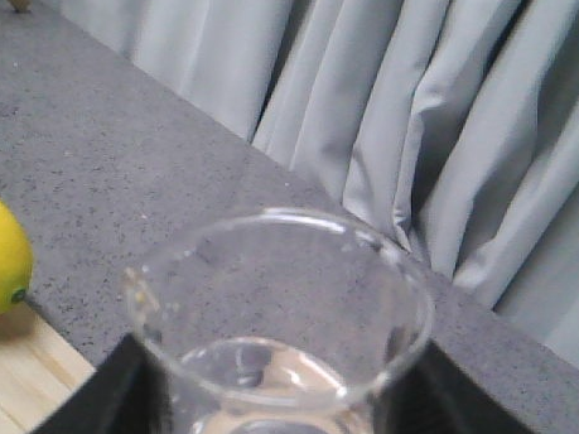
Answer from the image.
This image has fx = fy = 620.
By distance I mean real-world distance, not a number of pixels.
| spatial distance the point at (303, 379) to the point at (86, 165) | 0.407 m |
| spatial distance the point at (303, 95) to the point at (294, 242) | 0.455 m |
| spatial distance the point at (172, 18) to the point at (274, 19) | 0.142 m |
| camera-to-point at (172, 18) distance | 0.678 m |
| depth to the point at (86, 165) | 0.505 m |
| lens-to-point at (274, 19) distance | 0.599 m |
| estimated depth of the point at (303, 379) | 0.144 m |
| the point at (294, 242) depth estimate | 0.155 m |
